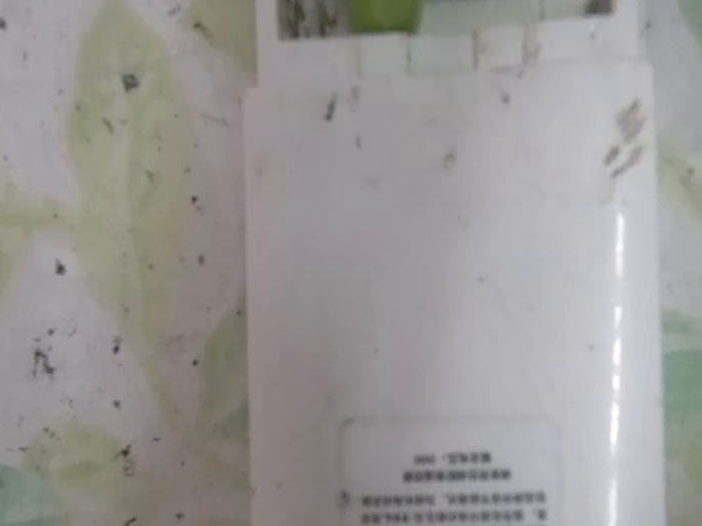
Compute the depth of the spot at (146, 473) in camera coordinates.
about 5.1 inches
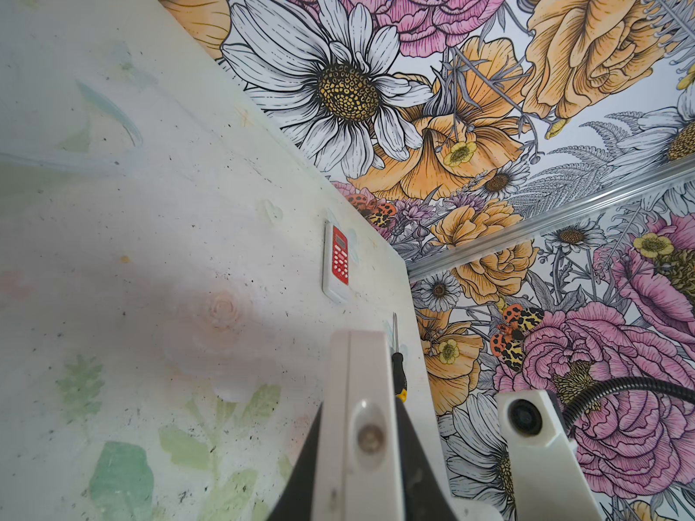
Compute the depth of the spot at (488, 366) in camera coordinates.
about 28.8 inches
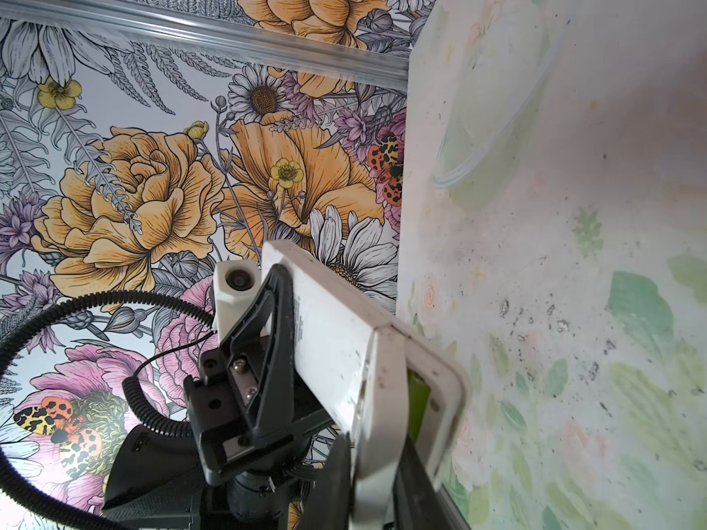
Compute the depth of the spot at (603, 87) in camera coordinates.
about 7.9 inches
